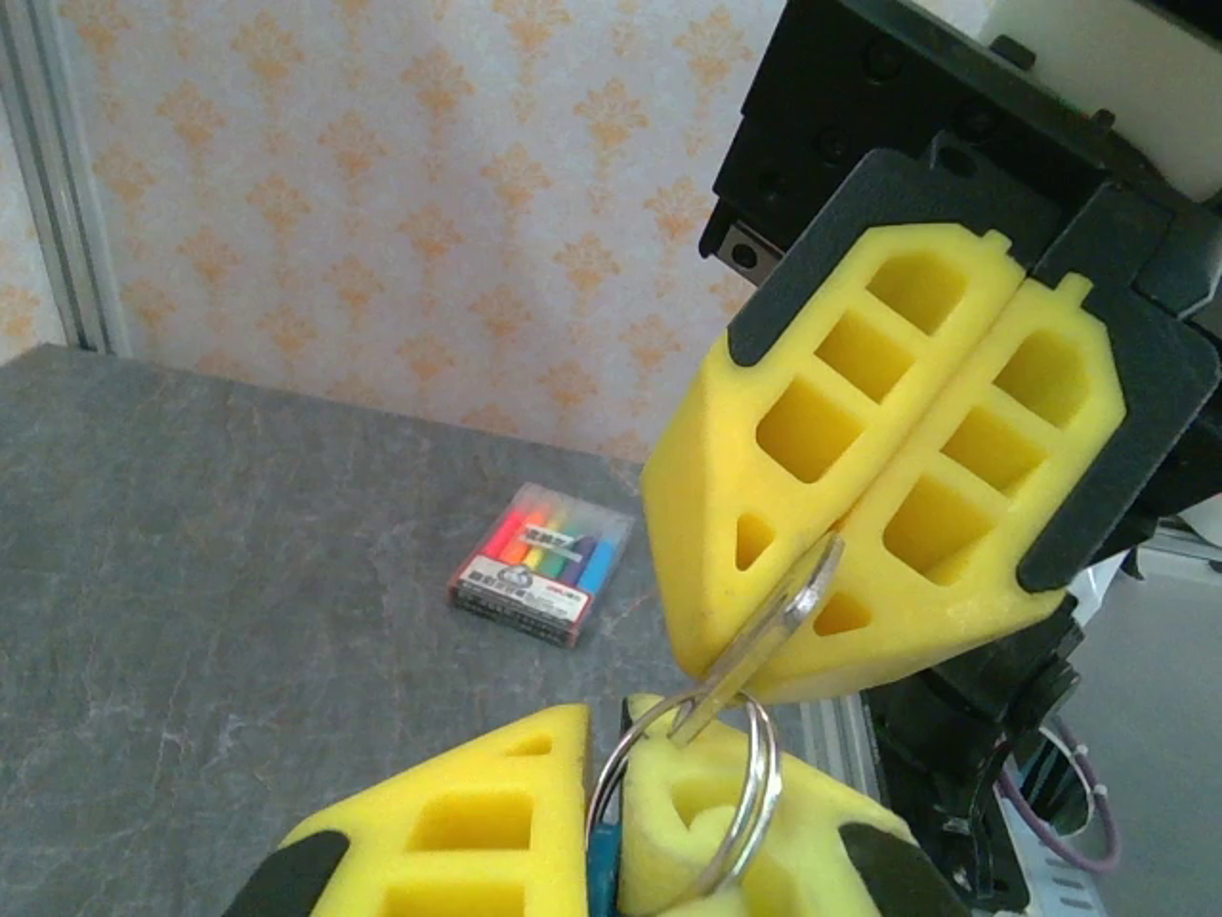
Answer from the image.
Is the multicoloured packet @ (545, 564) small enough across to fit a 0.06 m opening?
1) No
2) Yes
1
Tell me the distance from the viewpoint to the multicoloured packet @ (545, 564).
1) 0.887 m
2) 0.542 m
2
What's the as-the-crow-flies distance from the multicoloured packet @ (545, 564) to the pale key @ (747, 650)?
1) 0.472 m
2) 0.857 m
1
